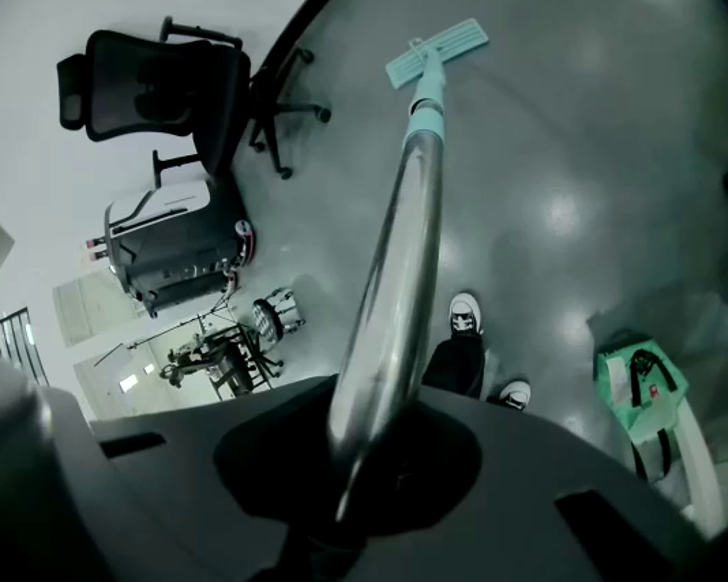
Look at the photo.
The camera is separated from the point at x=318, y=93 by 0.697 meters.
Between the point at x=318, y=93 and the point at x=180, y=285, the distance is 2.165 meters.
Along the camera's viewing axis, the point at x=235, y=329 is 2.519 meters out.
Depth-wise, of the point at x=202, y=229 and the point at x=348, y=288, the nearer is the point at x=348, y=288.
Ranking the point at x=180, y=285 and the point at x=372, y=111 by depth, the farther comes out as the point at x=180, y=285.
